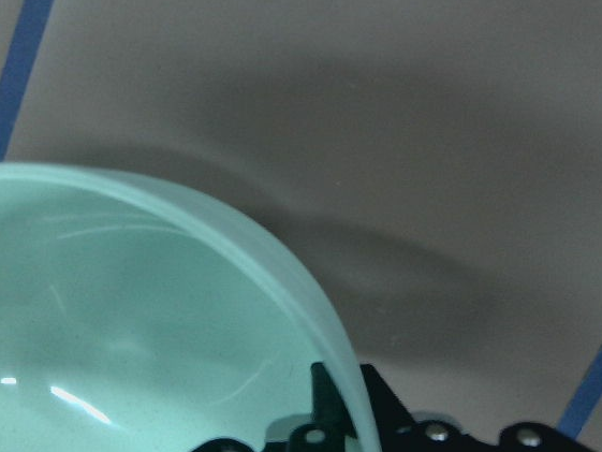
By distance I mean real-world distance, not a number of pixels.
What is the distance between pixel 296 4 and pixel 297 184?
0.195 ft

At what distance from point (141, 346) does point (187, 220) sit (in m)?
0.06

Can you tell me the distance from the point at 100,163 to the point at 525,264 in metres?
0.15

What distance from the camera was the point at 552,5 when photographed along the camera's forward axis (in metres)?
0.16

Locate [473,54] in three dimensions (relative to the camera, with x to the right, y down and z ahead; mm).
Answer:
(57, -57, 163)

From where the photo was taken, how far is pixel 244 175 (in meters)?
0.17

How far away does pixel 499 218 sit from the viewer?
173 millimetres

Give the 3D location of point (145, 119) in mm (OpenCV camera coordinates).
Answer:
(-54, -37, 172)

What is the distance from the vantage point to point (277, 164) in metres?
0.17

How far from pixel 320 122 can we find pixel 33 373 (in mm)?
140

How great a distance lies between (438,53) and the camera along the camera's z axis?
0.16 meters

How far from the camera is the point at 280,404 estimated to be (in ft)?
0.58

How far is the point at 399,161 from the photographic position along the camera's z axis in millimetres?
171

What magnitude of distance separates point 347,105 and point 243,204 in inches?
1.97

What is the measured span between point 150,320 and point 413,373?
99 millimetres

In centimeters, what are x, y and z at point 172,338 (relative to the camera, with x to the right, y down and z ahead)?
(-4.7, 4.1, 18.3)

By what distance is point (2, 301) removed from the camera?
18.1 centimetres

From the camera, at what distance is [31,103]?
0.17 meters
